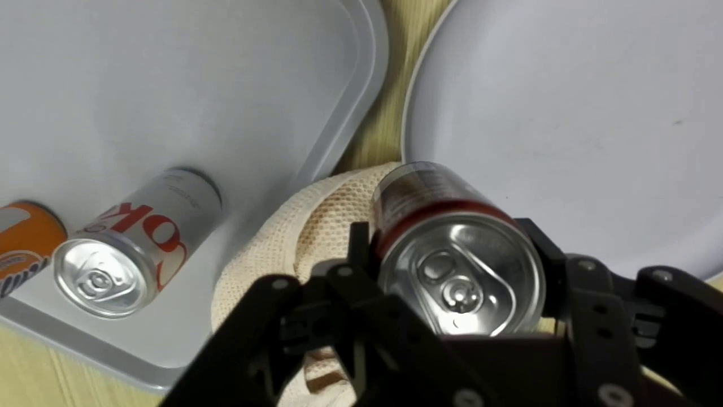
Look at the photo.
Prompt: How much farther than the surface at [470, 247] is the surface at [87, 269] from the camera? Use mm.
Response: 91

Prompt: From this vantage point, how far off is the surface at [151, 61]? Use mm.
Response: 280

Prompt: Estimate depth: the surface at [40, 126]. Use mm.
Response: 309

